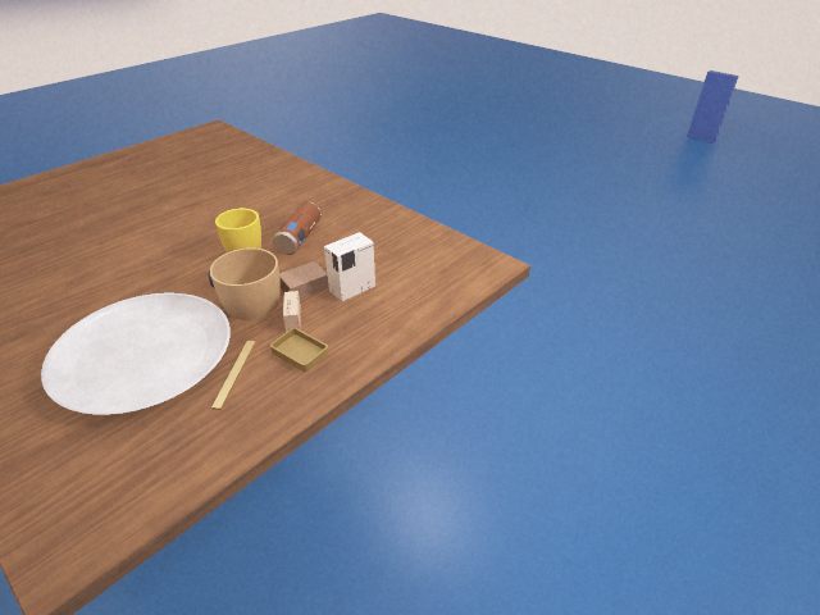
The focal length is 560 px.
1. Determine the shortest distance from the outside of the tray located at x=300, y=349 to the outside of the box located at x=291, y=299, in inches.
0.3 inches
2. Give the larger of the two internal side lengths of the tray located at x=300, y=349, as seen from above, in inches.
2.9 inches
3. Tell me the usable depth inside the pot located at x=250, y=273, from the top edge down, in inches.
3.0 inches
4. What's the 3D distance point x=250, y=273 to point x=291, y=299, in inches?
4.8 inches
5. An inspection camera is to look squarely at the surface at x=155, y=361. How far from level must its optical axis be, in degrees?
90 deg
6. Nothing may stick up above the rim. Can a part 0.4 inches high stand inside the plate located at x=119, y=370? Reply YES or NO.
YES
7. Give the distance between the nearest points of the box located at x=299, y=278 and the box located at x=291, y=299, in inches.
0.7 inches
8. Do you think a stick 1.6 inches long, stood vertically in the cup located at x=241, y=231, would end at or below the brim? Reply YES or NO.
YES
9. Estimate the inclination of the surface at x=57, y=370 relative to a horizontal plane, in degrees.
25 deg
